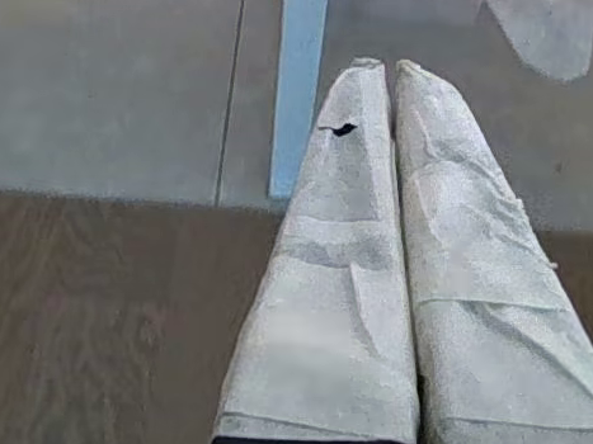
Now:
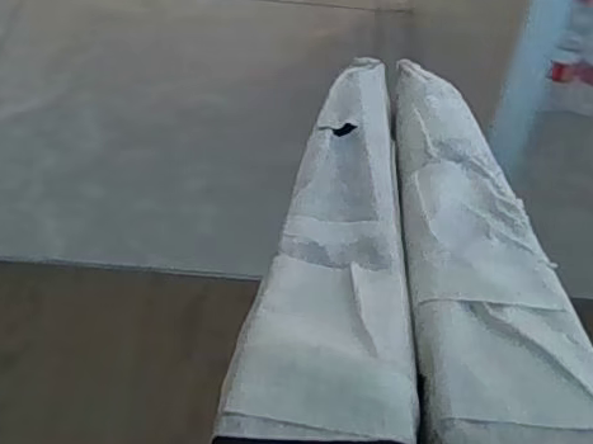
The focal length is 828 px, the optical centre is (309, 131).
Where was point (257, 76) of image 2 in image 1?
out of view
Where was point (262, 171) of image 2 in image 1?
[97, 84]
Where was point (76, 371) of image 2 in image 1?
out of view
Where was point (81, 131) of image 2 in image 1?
out of view
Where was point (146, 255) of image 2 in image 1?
out of view
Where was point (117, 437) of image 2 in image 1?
out of view
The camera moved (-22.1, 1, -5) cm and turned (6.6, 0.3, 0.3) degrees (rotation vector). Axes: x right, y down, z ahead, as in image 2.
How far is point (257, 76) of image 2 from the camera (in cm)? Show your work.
In image 1: out of view, so can't triangulate
Depth ≈ 129.8 cm
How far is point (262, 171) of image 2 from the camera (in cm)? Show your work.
In image 1: (97, 84)
Lens distortion: small
Without the rotation = (97, 84) rotated by (-6.6, -0.3, -0.3) degrees = (92, 181)
Disparity in x = 92 − 262 = -170 px
Pixels from centre = 92 − 309 = -217 px
Depth = (focal length × move right − pixels from centre × move ahead) ÷ disparity = (828 × (-22.1) − (-217) × (-5)) ÷ (-170) = (-18298.8 − 1085) ÷ (-170) = -19383.8 ÷ (-170) = 114.0 cm
